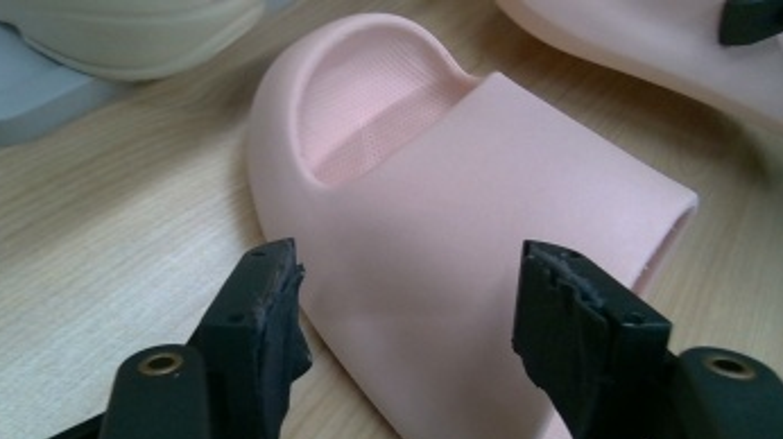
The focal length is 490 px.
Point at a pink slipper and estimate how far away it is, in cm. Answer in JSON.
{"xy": [422, 166], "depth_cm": 14.0}
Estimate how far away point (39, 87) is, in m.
0.151
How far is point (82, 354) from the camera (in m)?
0.138
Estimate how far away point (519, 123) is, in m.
0.146
